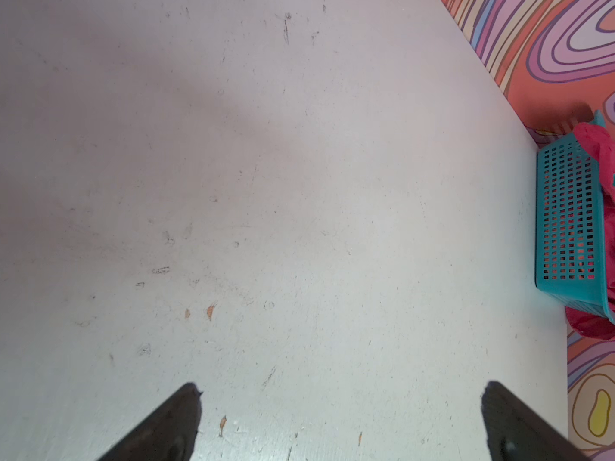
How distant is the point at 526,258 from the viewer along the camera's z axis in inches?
19.05

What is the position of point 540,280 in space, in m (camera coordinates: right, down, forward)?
(0.434, 0.087, 0.489)

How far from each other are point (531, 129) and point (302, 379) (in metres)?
0.691

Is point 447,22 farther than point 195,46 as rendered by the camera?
Yes

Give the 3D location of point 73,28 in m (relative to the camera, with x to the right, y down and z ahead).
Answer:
(-0.112, -0.092, 0.157)

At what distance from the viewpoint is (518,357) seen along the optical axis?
1.407 ft

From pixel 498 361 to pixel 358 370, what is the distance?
0.936 ft

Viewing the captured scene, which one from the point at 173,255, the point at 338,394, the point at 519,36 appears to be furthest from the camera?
the point at 519,36

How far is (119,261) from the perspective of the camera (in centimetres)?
15.8

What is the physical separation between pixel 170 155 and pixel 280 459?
19.4cm

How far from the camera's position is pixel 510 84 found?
1.651 feet

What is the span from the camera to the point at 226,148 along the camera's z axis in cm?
19.3

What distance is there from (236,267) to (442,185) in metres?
0.266

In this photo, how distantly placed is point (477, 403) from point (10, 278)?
0.444 metres

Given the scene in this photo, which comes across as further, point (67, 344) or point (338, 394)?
point (338, 394)

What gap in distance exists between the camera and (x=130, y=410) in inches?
6.07

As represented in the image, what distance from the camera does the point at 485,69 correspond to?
442 mm

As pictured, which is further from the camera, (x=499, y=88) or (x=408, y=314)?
(x=499, y=88)

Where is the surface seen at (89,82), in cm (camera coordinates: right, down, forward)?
(-10.6, -6.8, 15.8)

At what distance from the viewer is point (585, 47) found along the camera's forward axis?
415mm

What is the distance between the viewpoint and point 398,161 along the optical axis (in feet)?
0.962

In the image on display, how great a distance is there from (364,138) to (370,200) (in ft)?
0.179

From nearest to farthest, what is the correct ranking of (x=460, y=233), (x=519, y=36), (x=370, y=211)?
1. (x=370, y=211)
2. (x=460, y=233)
3. (x=519, y=36)
